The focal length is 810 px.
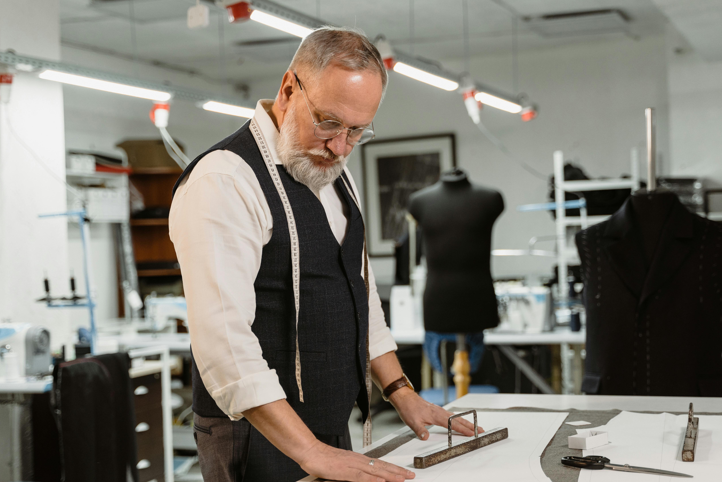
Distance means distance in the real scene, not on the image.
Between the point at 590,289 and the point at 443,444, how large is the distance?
1.04 metres

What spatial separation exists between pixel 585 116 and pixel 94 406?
5.55 m

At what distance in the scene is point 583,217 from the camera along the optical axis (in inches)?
209

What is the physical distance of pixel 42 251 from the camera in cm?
451

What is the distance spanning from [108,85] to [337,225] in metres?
3.04

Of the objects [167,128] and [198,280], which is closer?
[198,280]

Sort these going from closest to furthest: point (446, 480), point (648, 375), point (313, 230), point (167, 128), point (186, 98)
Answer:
point (446, 480) → point (313, 230) → point (648, 375) → point (186, 98) → point (167, 128)

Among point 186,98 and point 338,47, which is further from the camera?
point 186,98

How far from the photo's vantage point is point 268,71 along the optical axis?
27.5 ft

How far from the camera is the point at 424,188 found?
7.22m

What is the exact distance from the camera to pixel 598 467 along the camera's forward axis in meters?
1.31

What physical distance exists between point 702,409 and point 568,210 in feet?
13.8

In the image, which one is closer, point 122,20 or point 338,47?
point 338,47

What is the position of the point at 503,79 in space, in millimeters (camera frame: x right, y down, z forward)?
(1375, -1556, 7821)

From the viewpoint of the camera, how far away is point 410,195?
7874 mm

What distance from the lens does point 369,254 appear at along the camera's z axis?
28.1 ft

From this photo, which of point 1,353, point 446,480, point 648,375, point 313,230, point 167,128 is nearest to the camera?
point 446,480

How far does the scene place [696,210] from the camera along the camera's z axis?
214 inches

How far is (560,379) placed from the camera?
17.6ft

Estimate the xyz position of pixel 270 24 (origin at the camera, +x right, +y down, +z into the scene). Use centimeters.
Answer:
(-39, -93, 352)

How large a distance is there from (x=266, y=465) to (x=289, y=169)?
0.55 metres

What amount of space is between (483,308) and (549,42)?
3909 mm

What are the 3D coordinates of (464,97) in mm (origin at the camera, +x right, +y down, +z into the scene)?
(694, -954, 5417)
